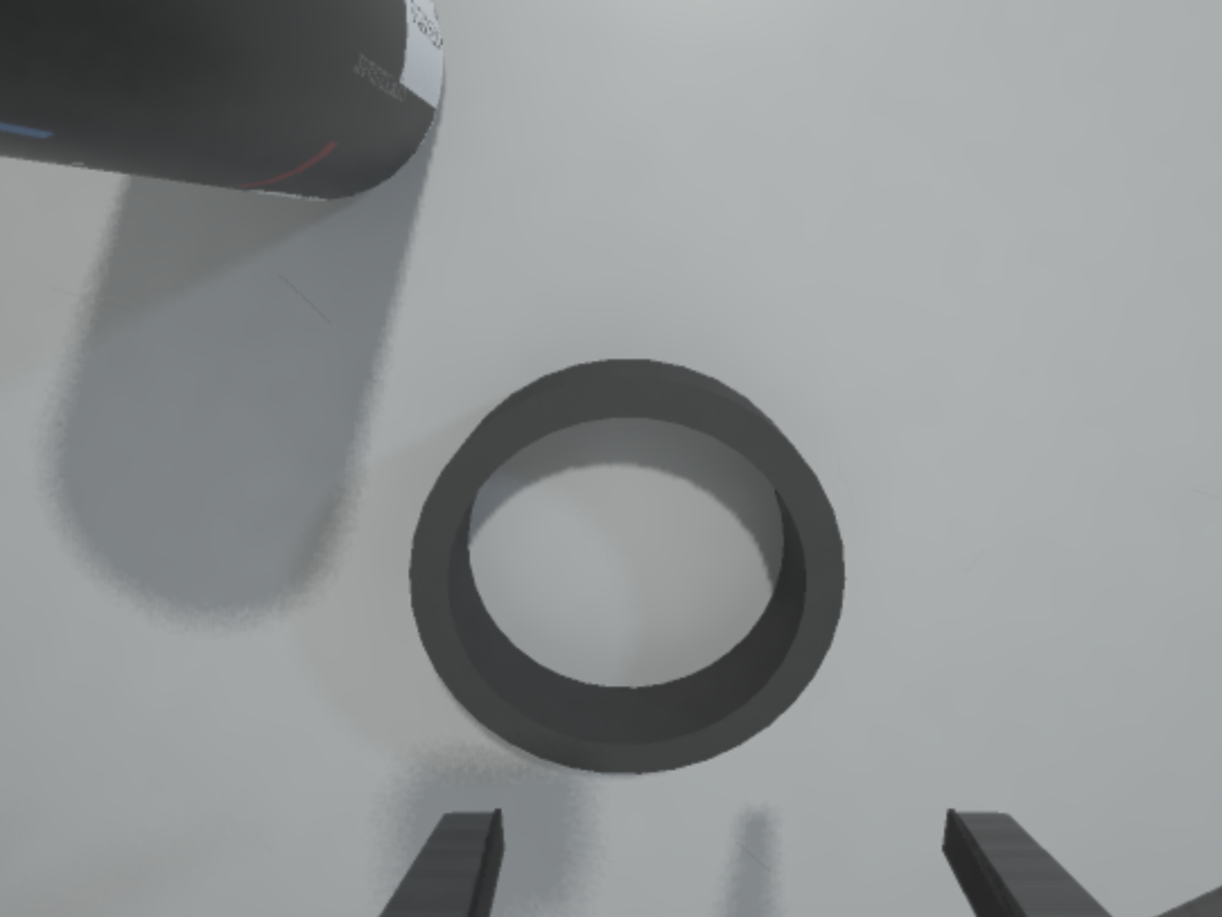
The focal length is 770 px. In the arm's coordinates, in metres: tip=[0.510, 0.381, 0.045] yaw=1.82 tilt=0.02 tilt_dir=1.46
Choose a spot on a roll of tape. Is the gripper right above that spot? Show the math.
Roll of tape: at (626, 712)
Spot straight below the gripper: (672, 549)
Gap right in the picture: about -0.012 m
Gap up in the picture: about -0.038 m
Picture right, in the arm's axes = (cos(yaw), sin(yaw)) = (cos(1.82), sin(1.82)) = (-0.247, 0.969)
Picture up, in the arm's axes = (-sin(yaw), cos(yaw)) = (-0.969, -0.247)
Move = gap right * picture right + gap up * picture up = -0.012 * (-0.247, 0.969) + (-0.038) * (-0.969, -0.247) = (0.040, -0.002) m
New position = tip + move = (0.510, 0.381) + (0.040, -0.002) = (0.550, 0.379) m
Length of the move = sqrt(0.040^2 + (-0.002)^2) = 0.040 m
Lined up (within 0.02 m)? 0.040 >= 0.02, so no
